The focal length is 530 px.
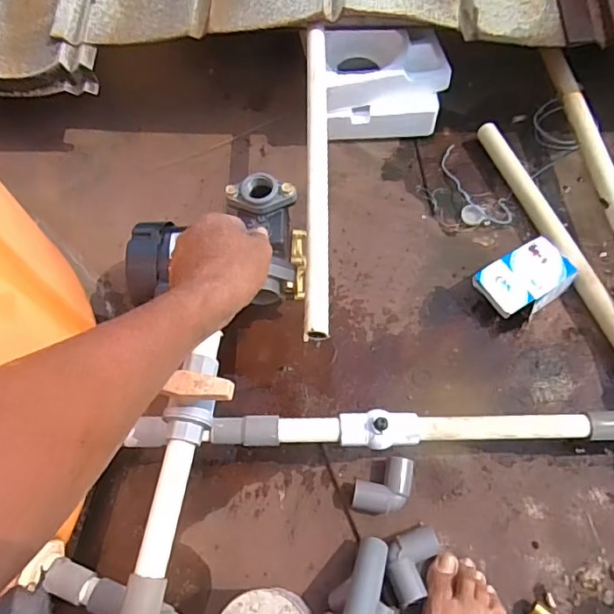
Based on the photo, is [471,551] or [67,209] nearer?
[471,551]

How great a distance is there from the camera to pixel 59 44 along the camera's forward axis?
2.706ft

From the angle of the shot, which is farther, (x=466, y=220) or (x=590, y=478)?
(x=466, y=220)

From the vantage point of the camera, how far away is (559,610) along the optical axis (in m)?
0.590

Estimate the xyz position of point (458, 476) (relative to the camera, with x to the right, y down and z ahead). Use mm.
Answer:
(190, 213, 660)

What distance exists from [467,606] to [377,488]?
0.152m

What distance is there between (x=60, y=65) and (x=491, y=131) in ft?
2.293

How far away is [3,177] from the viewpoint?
88.0cm

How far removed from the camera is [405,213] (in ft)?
2.806

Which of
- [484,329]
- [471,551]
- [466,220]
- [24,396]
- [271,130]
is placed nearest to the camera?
[24,396]

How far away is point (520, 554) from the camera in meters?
0.616

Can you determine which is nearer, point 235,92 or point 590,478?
point 590,478

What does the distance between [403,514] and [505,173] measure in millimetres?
552

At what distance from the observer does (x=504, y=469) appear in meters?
0.661

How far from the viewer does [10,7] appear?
2.846 ft

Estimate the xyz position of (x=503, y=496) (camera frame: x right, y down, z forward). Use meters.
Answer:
(0.242, 0.233, 0.646)

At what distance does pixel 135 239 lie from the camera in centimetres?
68.9

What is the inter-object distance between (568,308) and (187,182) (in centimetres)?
64.4

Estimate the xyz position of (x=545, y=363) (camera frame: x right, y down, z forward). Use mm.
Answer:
(328, 78, 724)

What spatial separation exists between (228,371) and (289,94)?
539 millimetres

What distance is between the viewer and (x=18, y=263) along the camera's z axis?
1.782 ft

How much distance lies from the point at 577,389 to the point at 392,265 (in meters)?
0.308

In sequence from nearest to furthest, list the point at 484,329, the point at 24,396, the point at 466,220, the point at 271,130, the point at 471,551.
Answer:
1. the point at 24,396
2. the point at 471,551
3. the point at 484,329
4. the point at 466,220
5. the point at 271,130
